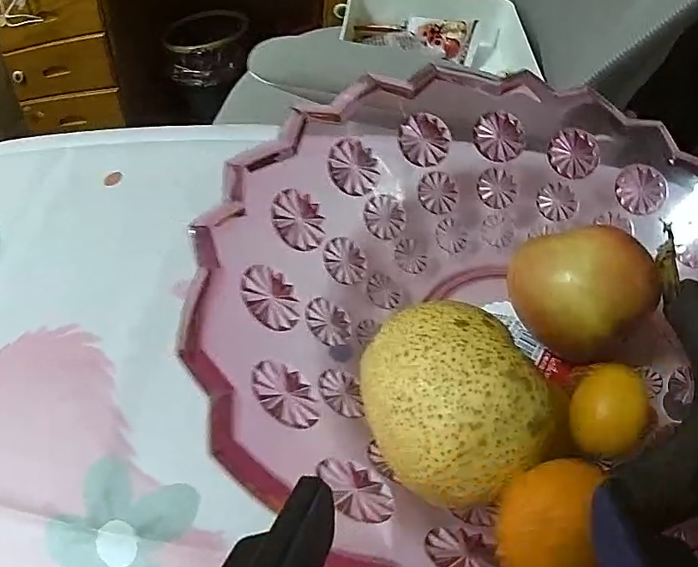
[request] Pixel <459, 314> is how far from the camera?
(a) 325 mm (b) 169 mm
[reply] b
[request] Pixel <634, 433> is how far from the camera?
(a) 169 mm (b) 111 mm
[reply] a
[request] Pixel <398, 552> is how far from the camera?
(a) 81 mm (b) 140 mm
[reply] b
